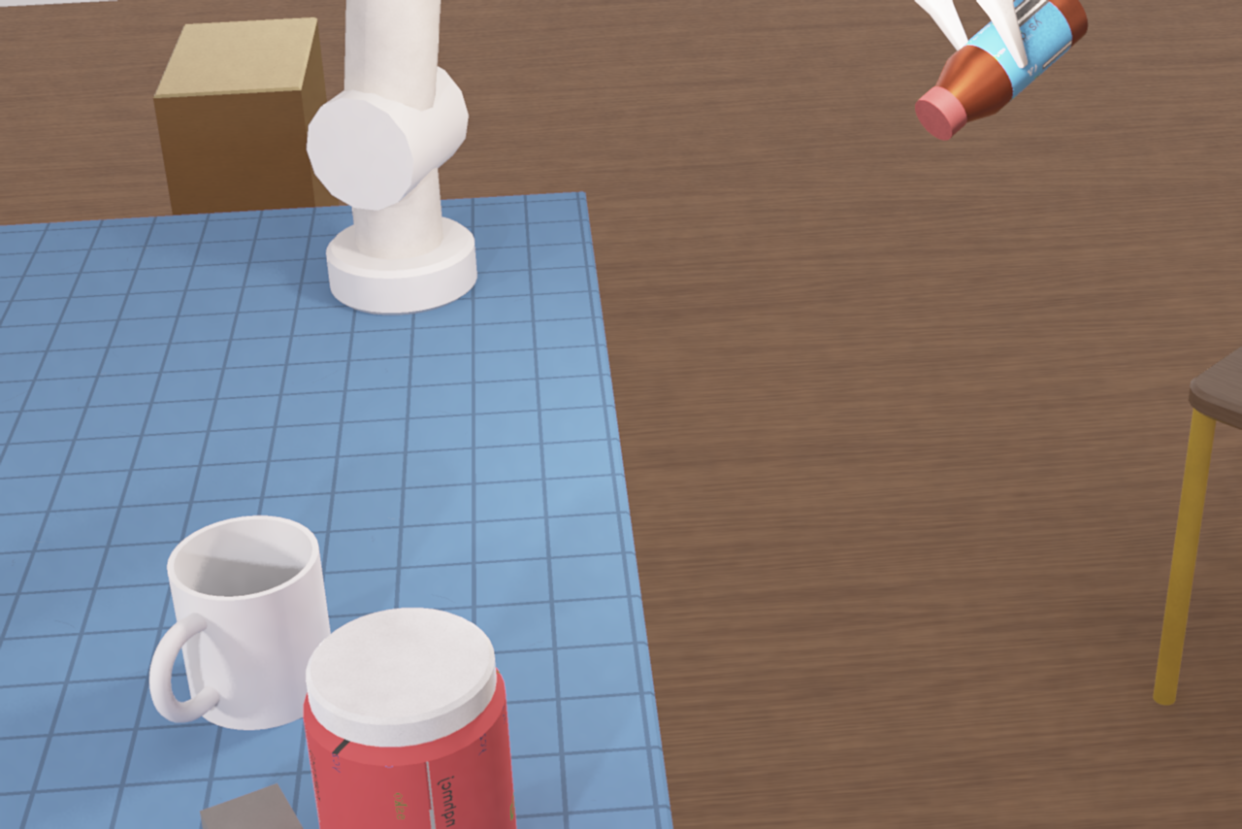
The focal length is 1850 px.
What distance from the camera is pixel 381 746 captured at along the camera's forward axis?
0.73 m

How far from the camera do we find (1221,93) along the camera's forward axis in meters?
4.28

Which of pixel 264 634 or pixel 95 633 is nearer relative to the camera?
pixel 264 634

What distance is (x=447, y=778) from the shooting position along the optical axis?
745 millimetres

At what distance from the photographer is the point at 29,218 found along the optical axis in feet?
12.72

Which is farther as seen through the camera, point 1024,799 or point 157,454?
point 1024,799

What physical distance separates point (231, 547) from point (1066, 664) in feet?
5.66

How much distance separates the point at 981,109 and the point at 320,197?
1.99 metres

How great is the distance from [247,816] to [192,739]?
116mm

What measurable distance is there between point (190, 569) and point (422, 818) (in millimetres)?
250

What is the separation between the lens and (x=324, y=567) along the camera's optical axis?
105.0 cm

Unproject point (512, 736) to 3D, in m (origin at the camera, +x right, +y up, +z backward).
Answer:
(-0.054, -0.159, -0.917)

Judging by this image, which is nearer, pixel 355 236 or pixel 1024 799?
pixel 355 236

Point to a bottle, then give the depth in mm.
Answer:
(996,68), 1104 mm

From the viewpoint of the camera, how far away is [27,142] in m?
4.26

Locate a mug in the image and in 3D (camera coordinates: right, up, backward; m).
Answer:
(246,633), at (-0.182, -0.106, -0.898)

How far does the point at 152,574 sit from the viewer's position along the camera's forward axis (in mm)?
1050

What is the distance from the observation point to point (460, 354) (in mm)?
1269

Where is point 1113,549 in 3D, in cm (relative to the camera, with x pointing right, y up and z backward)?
(71.6, -19.7, -269.2)
